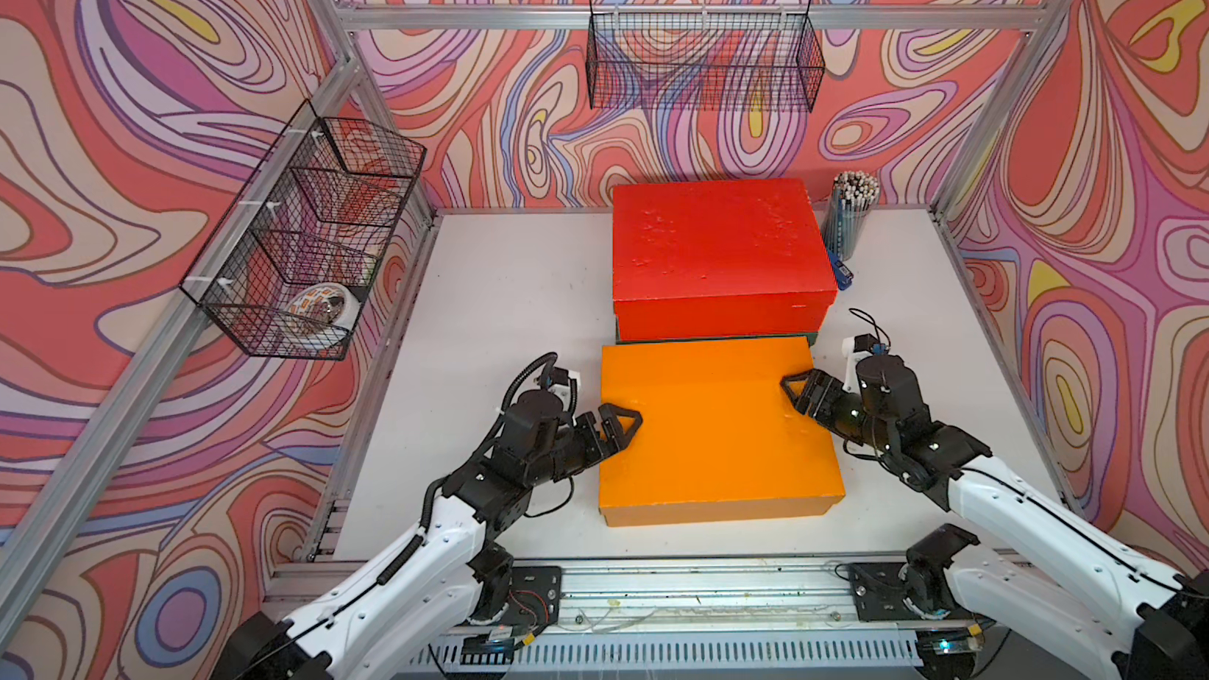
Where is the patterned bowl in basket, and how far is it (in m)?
(320, 315), 0.709 m
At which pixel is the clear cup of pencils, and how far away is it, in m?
(854, 196), 1.001 m
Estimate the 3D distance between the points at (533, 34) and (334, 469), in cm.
82.3
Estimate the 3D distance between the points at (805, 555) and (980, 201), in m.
0.798
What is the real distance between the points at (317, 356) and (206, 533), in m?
0.240
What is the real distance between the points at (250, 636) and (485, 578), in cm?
25.5
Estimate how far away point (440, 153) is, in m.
1.141
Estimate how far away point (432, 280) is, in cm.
111.5
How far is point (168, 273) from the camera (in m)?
0.593
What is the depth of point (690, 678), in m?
0.711
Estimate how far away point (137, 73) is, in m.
0.578
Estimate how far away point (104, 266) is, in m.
0.542
